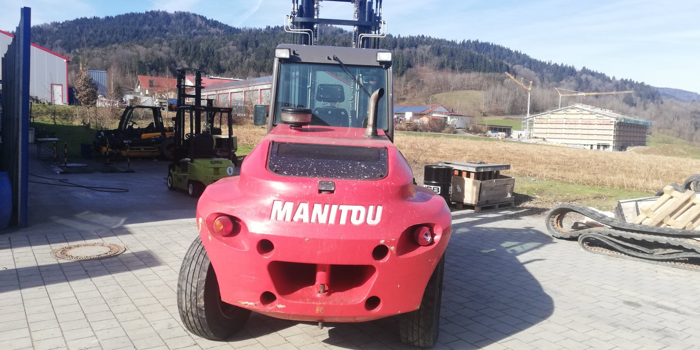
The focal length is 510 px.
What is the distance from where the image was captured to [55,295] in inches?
192

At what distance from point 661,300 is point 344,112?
4140 mm

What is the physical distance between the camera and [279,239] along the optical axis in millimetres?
3307

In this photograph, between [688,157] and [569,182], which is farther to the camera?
[688,157]

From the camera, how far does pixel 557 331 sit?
4.66m

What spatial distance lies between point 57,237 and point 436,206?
5.85 meters

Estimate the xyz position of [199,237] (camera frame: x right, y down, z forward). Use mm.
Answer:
(-1161, 482, 3965)

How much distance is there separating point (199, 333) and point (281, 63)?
10.7 feet

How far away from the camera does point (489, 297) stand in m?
5.55

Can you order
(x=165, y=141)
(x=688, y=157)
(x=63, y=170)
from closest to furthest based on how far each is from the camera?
(x=63, y=170) < (x=165, y=141) < (x=688, y=157)

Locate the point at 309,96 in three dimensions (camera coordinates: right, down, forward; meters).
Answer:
(-0.46, -0.90, 5.89)

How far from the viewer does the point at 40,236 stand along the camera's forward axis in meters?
7.18

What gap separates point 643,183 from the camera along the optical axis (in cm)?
1570

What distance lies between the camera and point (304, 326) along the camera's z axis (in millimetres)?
4516

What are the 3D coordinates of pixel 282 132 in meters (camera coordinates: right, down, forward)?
(-0.63, -0.40, 4.82)

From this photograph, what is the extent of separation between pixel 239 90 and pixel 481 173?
43.3 m

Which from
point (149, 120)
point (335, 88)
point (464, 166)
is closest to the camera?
point (335, 88)

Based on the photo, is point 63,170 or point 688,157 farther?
point 688,157

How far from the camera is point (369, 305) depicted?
3461mm

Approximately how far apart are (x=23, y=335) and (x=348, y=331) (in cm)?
255

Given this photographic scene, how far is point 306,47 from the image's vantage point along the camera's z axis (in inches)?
242

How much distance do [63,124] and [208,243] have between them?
34.6 meters

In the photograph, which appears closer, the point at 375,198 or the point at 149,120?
the point at 375,198
